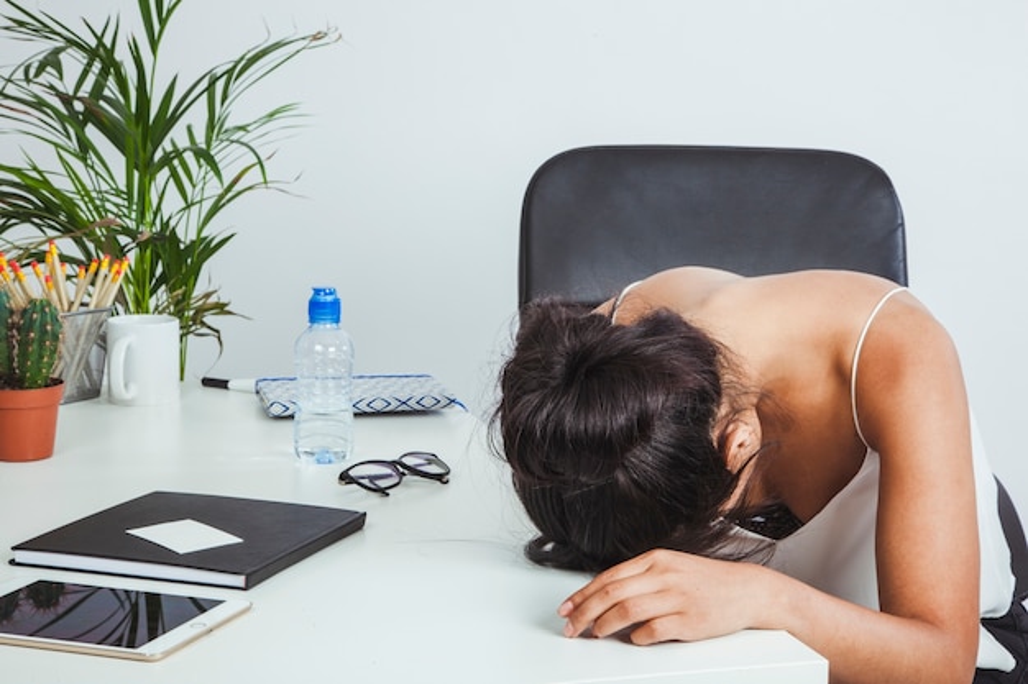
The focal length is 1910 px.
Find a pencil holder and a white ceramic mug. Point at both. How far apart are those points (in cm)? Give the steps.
Pencil holder: pixel (82, 353), depth ≈ 202.5 cm
White ceramic mug: pixel (143, 360), depth ≈ 201.9 cm
Gap across the image ≈ 6.6 cm
Depth gap = 202.5 - 201.9 = 0.6 cm
Distance = √(gap across the image² + depth gap²) = √(6.6² + 0.6²) = 6.6 cm
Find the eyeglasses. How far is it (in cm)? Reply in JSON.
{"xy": [394, 471], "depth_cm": 173.6}
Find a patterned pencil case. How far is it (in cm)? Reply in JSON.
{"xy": [365, 394], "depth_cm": 201.6}
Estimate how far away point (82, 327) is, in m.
2.00
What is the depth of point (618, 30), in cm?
268.9
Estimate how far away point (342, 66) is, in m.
2.64
